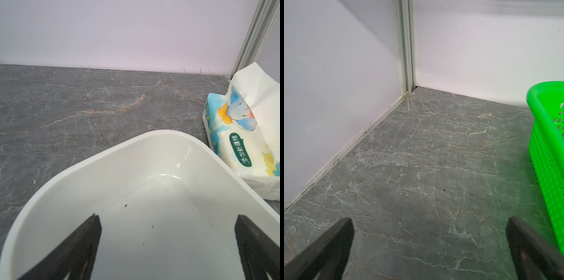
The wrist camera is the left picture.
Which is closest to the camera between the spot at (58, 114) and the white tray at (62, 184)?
white tray at (62, 184)
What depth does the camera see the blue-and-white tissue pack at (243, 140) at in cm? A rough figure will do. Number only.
16
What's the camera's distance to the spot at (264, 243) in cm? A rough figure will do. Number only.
6
